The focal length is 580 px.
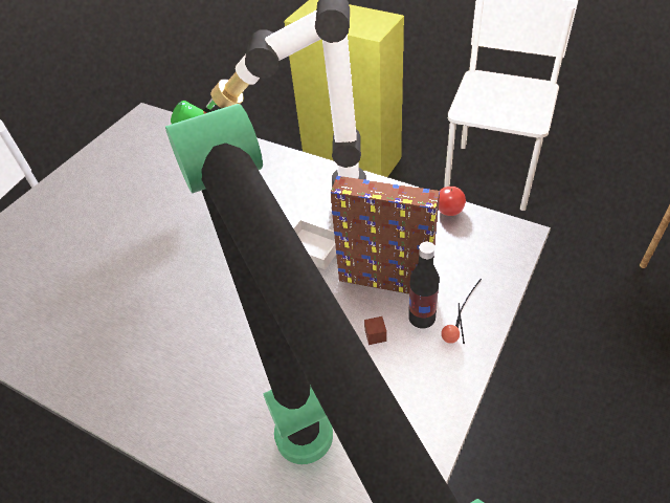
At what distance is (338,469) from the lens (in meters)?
1.059

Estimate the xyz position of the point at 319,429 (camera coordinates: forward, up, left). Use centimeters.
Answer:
(107.8, -33.2, 2.8)

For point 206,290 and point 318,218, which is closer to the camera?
point 206,290

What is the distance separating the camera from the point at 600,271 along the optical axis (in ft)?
8.088

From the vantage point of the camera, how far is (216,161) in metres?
0.655

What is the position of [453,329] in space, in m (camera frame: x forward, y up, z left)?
(1.196, -0.163, -0.249)

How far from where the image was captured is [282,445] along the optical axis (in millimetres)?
1062

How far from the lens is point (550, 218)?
2697 mm

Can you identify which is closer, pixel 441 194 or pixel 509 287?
pixel 509 287

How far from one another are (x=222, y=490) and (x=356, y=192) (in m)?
0.609

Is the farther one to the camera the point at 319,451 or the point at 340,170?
the point at 340,170

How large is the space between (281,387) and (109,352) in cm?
52.6

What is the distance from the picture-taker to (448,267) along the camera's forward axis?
1.358m

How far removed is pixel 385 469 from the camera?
47.8 centimetres

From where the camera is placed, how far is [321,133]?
2.880 metres

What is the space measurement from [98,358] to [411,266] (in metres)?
0.703

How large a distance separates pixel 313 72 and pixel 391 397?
2.321 meters
